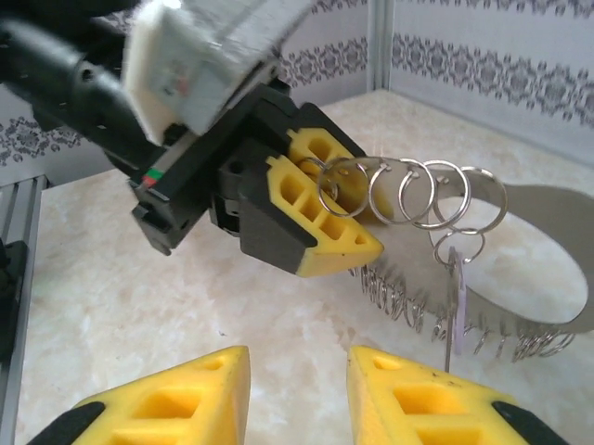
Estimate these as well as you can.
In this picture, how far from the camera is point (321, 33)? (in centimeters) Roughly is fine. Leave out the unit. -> 75
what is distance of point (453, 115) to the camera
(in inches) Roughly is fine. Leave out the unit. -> 28
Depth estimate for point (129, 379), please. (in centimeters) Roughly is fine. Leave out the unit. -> 31
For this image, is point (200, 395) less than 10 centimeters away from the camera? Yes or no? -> yes
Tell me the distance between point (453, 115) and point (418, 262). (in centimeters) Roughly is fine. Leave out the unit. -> 66
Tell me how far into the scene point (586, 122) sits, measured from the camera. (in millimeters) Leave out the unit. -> 518
